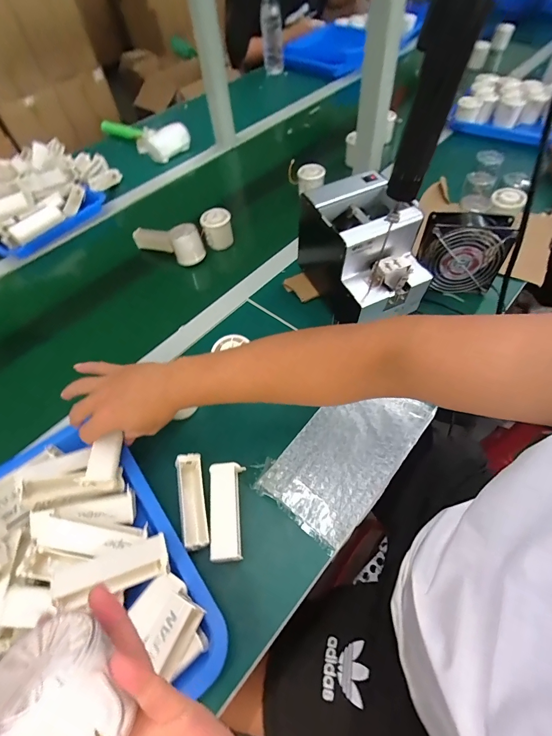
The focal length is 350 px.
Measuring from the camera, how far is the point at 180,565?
365mm

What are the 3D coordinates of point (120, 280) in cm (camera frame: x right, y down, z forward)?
(-34.8, -19.5, 78.2)

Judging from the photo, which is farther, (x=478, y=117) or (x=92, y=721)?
(x=478, y=117)

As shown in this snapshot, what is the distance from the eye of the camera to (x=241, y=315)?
0.619 metres

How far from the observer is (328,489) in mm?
423

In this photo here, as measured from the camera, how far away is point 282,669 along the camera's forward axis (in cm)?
49.3

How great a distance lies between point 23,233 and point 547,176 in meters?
1.105

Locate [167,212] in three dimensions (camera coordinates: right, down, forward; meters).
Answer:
(-0.340, -0.485, 1.095)

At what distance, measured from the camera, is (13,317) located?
85.0cm

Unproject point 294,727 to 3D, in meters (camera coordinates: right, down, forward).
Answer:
(0.024, 0.467, 0.454)

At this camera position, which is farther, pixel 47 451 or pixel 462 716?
pixel 47 451

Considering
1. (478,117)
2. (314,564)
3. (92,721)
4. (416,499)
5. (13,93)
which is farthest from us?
(13,93)

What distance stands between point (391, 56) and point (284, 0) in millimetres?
1490

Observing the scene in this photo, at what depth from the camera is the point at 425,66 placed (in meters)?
0.378

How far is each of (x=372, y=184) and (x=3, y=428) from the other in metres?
0.942

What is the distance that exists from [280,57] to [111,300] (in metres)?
1.180

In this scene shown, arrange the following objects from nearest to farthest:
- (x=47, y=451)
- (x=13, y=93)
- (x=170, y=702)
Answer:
(x=170, y=702) < (x=47, y=451) < (x=13, y=93)

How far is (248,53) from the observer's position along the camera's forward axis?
1550 millimetres

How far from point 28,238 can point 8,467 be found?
0.518m

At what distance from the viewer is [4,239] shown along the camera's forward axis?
0.726 m

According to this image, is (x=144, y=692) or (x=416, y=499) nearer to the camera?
(x=144, y=692)

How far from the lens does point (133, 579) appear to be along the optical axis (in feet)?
1.132

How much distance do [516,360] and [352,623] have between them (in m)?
0.498
